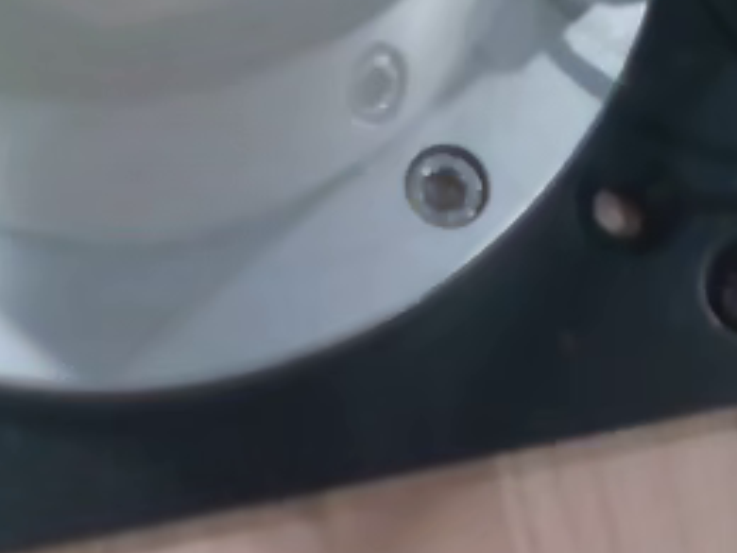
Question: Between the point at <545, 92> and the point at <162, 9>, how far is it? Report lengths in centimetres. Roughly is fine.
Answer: 7

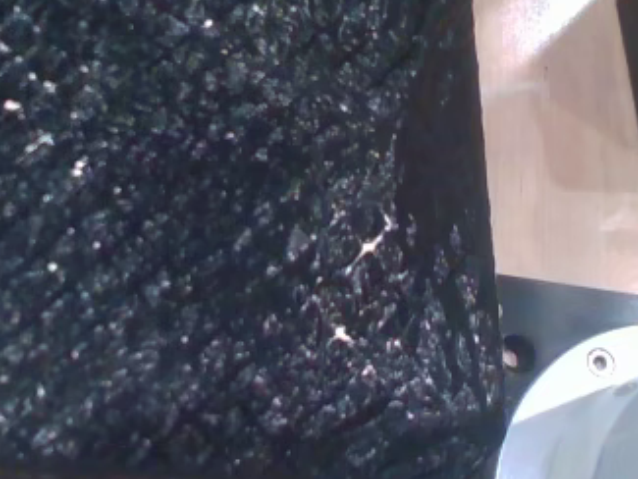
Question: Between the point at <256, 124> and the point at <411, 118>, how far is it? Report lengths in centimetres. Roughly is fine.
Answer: 4

